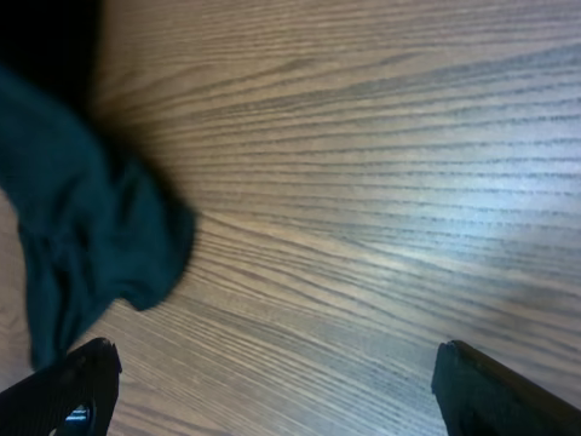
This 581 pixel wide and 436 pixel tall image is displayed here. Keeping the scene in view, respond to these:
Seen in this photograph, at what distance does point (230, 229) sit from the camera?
30.5 centimetres

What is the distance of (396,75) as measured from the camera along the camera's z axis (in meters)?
0.247

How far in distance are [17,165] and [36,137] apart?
35mm

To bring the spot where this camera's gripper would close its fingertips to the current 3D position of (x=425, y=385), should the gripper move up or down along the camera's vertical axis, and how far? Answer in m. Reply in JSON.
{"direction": "down", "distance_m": 0.064}

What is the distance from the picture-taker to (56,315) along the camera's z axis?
403 millimetres

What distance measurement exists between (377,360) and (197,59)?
271mm

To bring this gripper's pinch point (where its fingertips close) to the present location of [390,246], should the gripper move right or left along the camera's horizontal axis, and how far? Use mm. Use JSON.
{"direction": "right", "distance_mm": 65}

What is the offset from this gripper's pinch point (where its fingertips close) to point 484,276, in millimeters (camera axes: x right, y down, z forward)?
(110, -2, 124)

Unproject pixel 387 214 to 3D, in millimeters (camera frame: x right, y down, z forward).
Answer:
(60, -2, 246)

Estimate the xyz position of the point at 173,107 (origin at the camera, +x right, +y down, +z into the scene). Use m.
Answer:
(-0.103, -0.097, 0.340)

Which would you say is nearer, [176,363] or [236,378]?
[236,378]

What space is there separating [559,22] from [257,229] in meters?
0.216

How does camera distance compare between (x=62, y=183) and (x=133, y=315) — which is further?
(x=133, y=315)

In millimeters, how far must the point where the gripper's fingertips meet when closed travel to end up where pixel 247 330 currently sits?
207

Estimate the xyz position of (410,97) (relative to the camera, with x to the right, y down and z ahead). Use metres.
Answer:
(0.073, -0.074, 0.242)

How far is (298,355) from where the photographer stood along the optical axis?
27.2 cm

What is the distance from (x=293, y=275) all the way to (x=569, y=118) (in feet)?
0.599

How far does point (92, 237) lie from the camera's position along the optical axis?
351mm

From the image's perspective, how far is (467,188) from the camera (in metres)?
0.225

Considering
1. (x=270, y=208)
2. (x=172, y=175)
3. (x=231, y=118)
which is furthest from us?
(x=172, y=175)

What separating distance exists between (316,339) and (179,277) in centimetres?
13.1

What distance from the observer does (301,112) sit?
278mm

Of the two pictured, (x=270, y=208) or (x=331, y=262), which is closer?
(x=331, y=262)

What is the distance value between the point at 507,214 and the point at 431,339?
0.082m

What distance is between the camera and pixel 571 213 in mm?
201

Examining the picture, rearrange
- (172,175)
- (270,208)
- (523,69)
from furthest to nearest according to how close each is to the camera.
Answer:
1. (172,175)
2. (270,208)
3. (523,69)

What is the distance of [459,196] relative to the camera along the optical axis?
22.7cm
